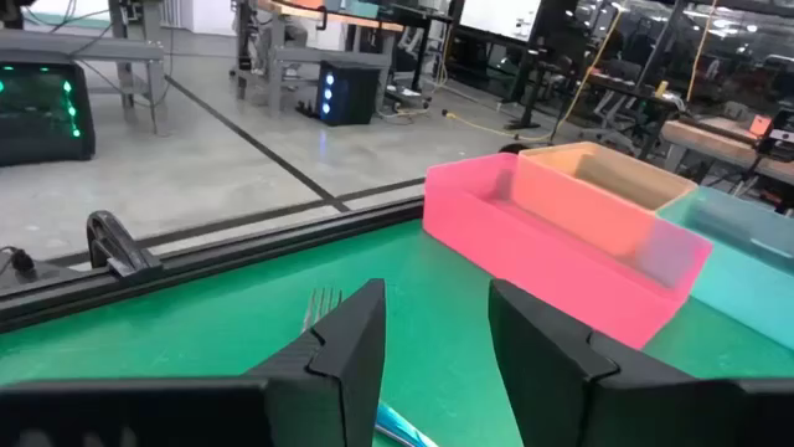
(1) lateral delta fingertips to the pink rectangular bin @ 624,293
Give it in cm. Answer in JSON. Positive means left.
Solution: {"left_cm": -15.9}
(2) After going 10 cm forward, am I still short of the translucent teal bin @ 746,279? Answer in JSON.
Solution: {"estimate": true}
(3) Tool tip moves 7 cm along its heading. Still short of the pink rectangular bin @ 624,293 afterwards? Answer in JSON.
Solution: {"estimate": true}
(4) For the translucent teal bin @ 746,279, what's the left/right correction for the gripper? Give it in cm. Answer in JSON. Use signs: + is left.
Solution: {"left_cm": -33.3}
